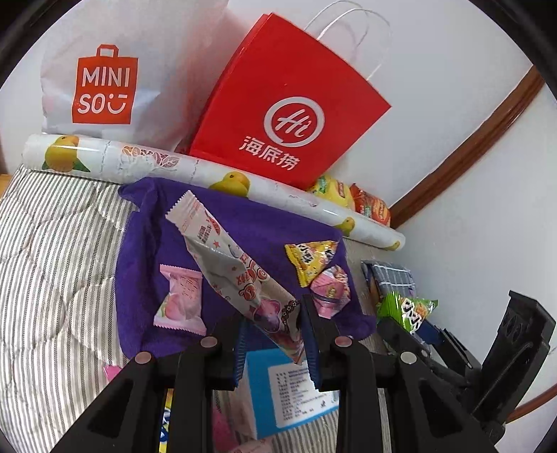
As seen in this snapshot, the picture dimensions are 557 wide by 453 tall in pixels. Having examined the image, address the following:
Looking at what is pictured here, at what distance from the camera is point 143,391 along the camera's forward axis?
0.042 metres

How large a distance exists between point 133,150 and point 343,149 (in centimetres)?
31.0

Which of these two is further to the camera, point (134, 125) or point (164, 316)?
point (134, 125)

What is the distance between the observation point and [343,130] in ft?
0.997

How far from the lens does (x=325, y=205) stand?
38.9 centimetres

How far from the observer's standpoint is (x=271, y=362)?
17.1cm

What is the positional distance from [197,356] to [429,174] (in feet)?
2.658

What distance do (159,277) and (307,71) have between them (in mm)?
296

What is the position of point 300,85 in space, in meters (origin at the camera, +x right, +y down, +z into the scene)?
(0.028, -0.180, 0.236)

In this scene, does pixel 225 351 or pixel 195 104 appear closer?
pixel 225 351

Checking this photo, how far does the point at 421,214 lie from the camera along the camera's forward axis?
662mm

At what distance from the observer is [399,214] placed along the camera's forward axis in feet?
2.322

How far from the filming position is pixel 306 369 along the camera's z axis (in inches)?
7.22

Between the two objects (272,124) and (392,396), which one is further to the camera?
(272,124)

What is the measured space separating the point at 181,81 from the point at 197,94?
6.3 cm

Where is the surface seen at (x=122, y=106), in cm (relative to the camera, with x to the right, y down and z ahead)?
(-17.6, -14.4, 17.6)

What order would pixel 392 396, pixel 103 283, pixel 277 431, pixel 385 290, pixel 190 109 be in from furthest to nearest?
pixel 385 290, pixel 190 109, pixel 103 283, pixel 277 431, pixel 392 396

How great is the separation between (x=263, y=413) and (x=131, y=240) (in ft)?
0.669

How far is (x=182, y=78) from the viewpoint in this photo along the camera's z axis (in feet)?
0.653

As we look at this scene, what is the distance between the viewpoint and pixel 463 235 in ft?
1.697

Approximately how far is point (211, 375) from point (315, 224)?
345 millimetres

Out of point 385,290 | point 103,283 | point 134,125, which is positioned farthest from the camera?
point 385,290

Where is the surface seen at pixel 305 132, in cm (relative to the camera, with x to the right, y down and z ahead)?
(3.9, -13.7, 29.9)
